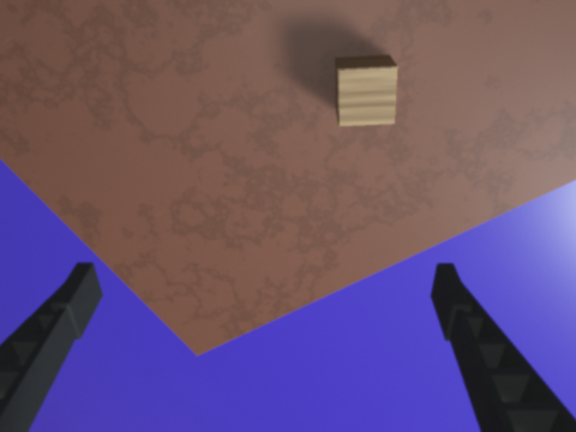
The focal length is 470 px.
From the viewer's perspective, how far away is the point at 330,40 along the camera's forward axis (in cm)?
33.0

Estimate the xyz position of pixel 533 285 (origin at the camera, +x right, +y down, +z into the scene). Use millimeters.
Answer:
(223, 63, 428)

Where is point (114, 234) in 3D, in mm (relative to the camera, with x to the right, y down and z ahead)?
(-153, 16, 419)

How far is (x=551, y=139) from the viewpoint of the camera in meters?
0.359

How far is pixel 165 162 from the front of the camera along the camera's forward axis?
15.04 inches

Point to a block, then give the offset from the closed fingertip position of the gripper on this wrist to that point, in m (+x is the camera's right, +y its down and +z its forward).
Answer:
[365,90], offset (0.057, -0.100, 0.171)

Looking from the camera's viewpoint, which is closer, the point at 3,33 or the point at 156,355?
the point at 3,33

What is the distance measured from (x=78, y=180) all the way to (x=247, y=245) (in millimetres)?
151

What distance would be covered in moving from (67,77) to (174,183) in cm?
11.0

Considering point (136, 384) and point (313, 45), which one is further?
point (136, 384)

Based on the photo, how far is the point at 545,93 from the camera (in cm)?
34.1

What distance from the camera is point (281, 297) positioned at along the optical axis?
446 millimetres

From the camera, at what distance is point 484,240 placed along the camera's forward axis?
16.03 inches

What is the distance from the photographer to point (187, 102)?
14.04 inches

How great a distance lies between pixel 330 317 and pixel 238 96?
0.229 metres

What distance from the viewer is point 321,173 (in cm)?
38.1

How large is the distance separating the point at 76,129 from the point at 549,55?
35.3 cm
